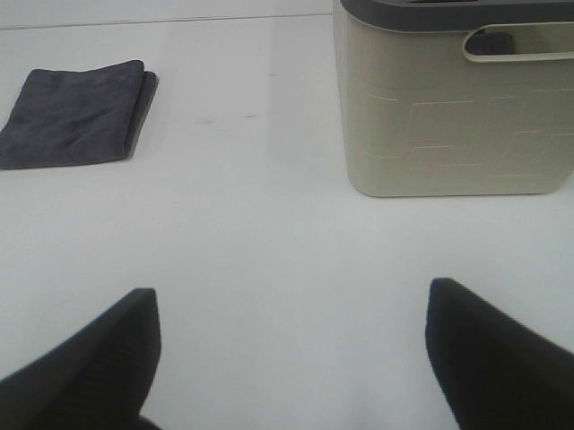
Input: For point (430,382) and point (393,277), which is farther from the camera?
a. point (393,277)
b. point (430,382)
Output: a.
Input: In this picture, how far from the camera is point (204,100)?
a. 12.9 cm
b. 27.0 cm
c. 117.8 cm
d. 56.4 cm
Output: d.
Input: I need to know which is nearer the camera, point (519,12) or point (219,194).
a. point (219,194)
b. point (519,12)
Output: b.
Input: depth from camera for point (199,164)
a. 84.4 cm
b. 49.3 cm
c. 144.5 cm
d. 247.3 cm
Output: b.
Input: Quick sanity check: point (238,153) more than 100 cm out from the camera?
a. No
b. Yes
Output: a.
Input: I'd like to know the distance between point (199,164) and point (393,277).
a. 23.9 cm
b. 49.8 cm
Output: a.
